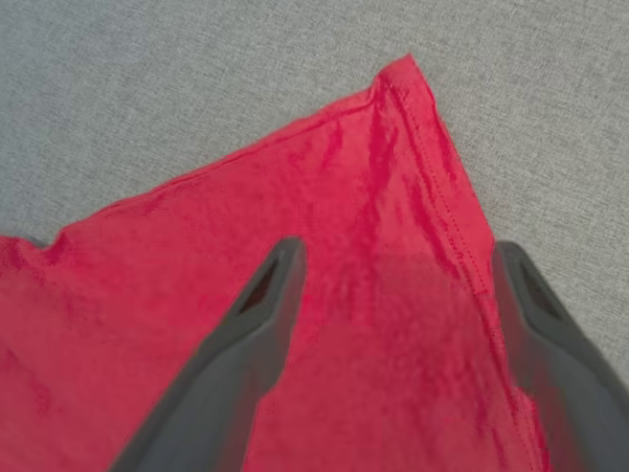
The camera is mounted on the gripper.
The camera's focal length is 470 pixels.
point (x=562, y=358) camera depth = 0.070 meters
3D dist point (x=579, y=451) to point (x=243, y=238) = 0.181 meters
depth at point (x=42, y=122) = 0.264 meters
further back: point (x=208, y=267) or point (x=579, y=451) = point (x=208, y=267)
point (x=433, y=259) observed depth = 0.200 meters
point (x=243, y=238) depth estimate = 0.226 meters
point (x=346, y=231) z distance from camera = 0.212 meters
